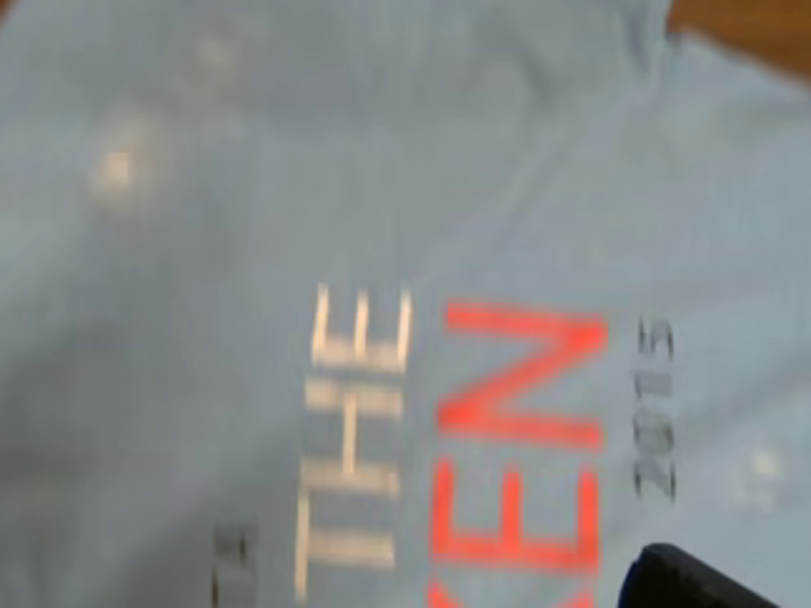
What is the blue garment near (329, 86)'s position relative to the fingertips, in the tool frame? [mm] right 14 millimetres; up 10 millimetres; forward 213 millimetres
